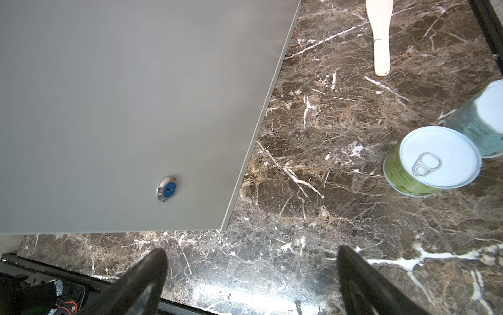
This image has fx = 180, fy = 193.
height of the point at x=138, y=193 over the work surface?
about 0.203 meters
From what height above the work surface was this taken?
about 0.324 meters
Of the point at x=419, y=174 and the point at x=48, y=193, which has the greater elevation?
the point at x=48, y=193
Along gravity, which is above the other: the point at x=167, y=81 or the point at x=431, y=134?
the point at x=167, y=81
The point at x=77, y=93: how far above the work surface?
about 0.273 meters
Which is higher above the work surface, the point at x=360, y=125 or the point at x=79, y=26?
the point at x=79, y=26
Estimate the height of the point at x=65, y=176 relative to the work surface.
about 0.257 meters
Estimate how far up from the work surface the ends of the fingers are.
about 0.223 meters
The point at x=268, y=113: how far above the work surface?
about 0.000 meters
